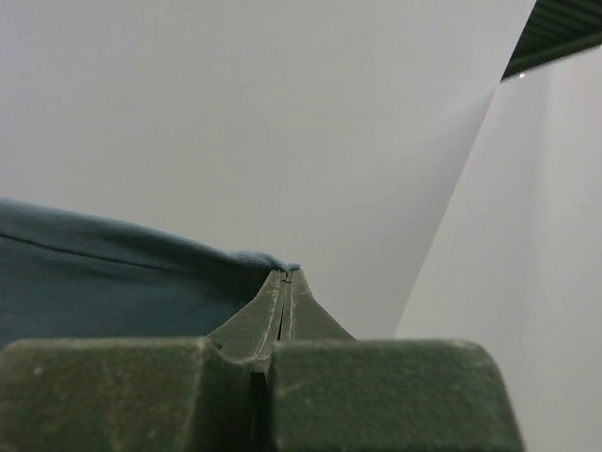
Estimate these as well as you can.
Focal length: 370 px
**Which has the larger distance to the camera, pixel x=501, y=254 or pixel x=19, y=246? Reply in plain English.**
Pixel x=501, y=254 is further.

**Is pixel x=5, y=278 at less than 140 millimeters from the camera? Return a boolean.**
false

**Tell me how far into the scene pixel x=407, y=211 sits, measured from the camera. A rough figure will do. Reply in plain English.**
The camera is 761 millimeters from pixel x=407, y=211.

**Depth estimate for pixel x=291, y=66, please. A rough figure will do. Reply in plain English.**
Looks like 611 millimeters.

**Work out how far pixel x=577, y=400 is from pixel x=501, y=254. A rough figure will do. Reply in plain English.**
Roughly 244 millimeters.

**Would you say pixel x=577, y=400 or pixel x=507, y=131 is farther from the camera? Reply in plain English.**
Pixel x=507, y=131 sits farther back.

